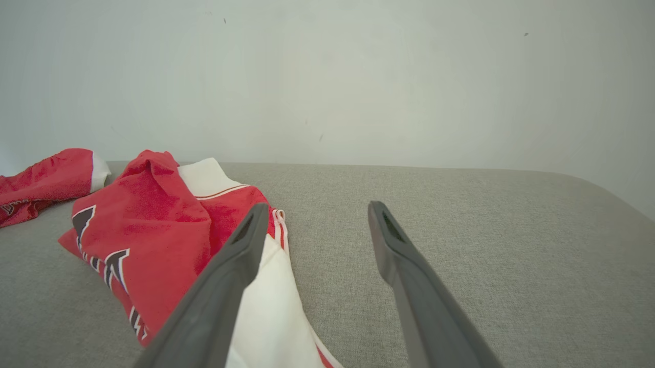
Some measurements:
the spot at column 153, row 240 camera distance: 191 mm
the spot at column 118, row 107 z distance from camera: 637 mm
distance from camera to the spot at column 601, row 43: 413 mm
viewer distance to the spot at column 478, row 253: 237 mm
